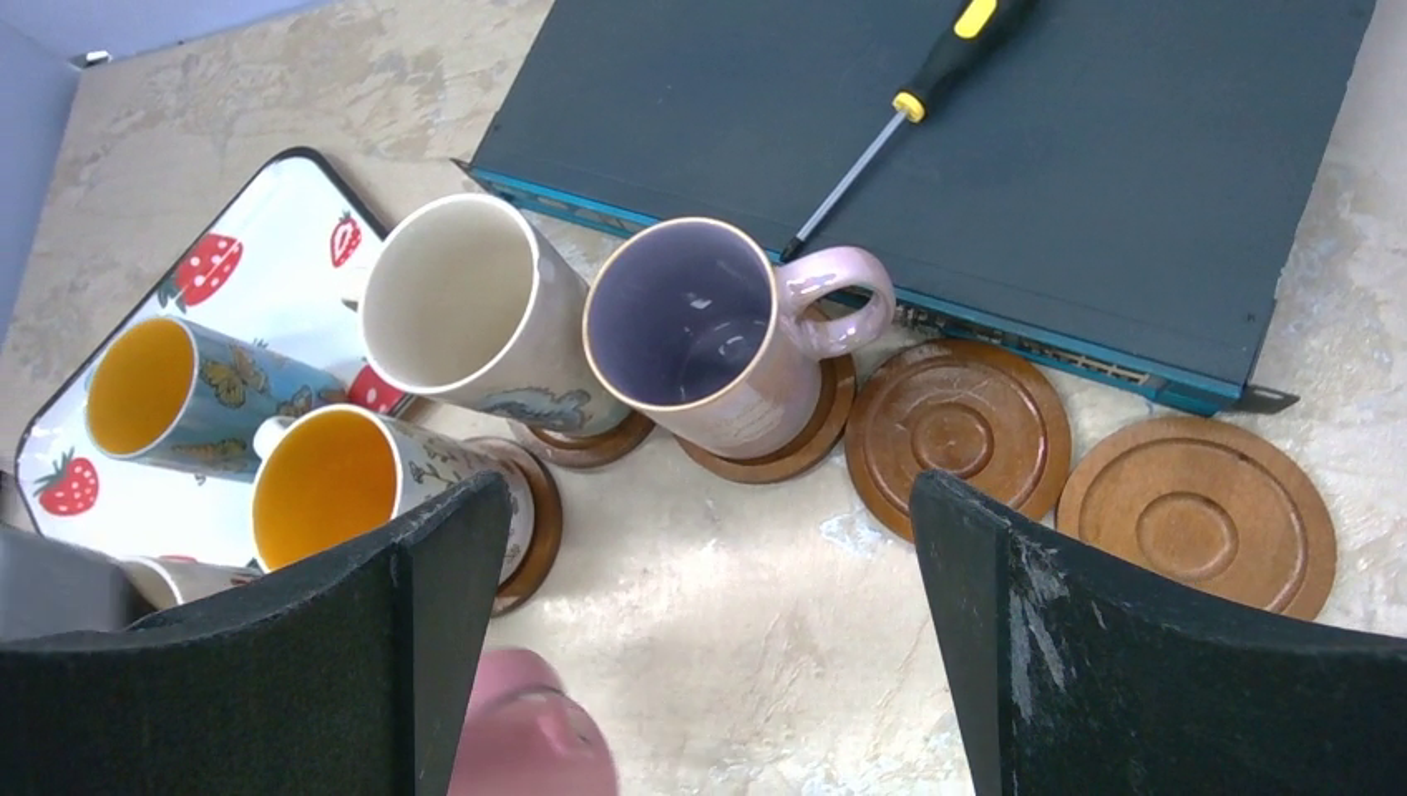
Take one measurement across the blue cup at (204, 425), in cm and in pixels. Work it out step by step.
Real size ≈ 7.8 cm
Edge pixels: (188, 471), (236, 341)
Apparent size = √((236 - 188)² + (471 - 341)²) = 139 px
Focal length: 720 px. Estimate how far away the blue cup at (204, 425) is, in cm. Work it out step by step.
Distance from the camera = focal length × real size / apparent size = 720 × 7.8 / 139 = 40.4 cm
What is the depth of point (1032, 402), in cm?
35.6
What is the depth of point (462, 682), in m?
0.122
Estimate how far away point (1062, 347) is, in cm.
32.7
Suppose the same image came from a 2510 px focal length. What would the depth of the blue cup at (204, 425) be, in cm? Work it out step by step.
Distance from the camera = focal length × real size / apparent size = 2510 × 7.8 / 139 = 140.8 cm
